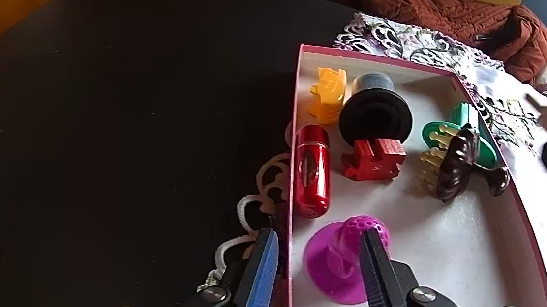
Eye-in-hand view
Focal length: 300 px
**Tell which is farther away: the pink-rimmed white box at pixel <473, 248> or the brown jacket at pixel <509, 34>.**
Comparing the brown jacket at pixel <509, 34> and the pink-rimmed white box at pixel <473, 248>, the more distant object is the brown jacket.

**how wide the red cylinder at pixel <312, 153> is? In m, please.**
Side to side, the width of the red cylinder at pixel <312, 153> is about 0.023 m.

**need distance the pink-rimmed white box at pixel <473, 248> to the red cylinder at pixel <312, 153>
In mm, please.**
The estimated distance from the red cylinder at pixel <312, 153> to the pink-rimmed white box at pixel <473, 248> is 145 mm.

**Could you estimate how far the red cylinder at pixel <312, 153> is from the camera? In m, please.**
In camera coordinates, the red cylinder at pixel <312, 153> has a depth of 0.211 m.

